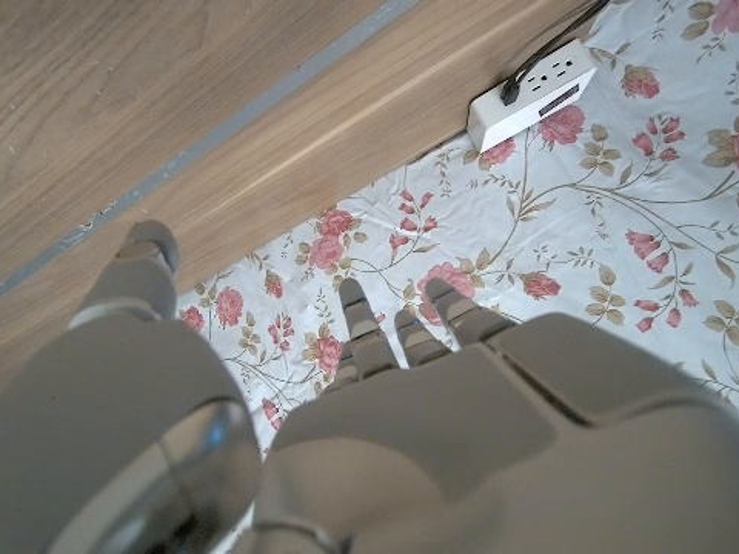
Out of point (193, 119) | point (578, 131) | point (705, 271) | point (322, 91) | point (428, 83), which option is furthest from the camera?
point (578, 131)

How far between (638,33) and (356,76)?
0.405 meters

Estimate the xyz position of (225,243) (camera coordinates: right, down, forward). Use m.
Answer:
(-0.229, -0.048, 0.520)

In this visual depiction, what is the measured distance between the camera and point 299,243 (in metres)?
0.576

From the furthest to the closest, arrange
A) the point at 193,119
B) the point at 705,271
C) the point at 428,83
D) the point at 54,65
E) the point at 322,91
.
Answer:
the point at 705,271 > the point at 428,83 > the point at 322,91 > the point at 193,119 > the point at 54,65

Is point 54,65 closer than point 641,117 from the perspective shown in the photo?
Yes

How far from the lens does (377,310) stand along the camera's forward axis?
21.15 inches

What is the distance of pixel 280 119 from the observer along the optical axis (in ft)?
1.103

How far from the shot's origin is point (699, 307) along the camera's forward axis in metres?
0.450

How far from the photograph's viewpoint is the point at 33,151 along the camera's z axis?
23.9 cm

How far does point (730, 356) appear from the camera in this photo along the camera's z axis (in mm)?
439

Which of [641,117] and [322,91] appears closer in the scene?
[322,91]

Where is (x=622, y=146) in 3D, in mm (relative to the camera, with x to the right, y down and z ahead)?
(326, -155, 491)

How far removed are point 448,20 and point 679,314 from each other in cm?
41.2

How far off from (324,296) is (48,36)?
42.1cm

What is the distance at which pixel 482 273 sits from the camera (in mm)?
508

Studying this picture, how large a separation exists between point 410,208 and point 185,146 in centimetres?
33.1

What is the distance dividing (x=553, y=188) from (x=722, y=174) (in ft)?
0.565

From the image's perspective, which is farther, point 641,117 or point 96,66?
point 641,117

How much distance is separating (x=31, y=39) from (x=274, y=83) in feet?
0.531

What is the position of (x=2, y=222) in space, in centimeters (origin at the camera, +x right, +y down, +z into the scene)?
(-33.6, -4.6, 28.0)

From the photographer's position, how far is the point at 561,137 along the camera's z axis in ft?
1.682

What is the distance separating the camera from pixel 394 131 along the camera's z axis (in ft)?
1.498
